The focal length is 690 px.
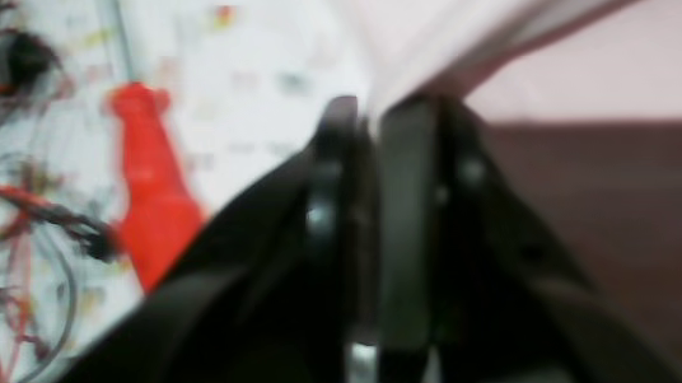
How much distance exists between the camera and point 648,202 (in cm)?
14.3

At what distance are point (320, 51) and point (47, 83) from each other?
0.170 m

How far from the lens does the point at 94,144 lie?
0.979 ft

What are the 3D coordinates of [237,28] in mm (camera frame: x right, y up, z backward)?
(-35, 55, -238)

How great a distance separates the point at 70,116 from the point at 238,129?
112mm

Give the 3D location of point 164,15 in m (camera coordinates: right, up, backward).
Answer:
(-0.066, 0.066, -0.267)

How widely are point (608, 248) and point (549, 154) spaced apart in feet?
0.082

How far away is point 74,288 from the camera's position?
1.007 ft

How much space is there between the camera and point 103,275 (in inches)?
11.51

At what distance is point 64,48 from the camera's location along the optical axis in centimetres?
31.6

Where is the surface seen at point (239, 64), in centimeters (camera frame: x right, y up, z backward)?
(-3.4, 4.3, -23.7)

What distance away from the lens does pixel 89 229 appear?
30.0 cm

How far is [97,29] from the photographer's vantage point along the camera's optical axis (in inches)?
11.74

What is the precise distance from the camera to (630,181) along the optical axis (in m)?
0.146

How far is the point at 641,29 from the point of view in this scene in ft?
0.468
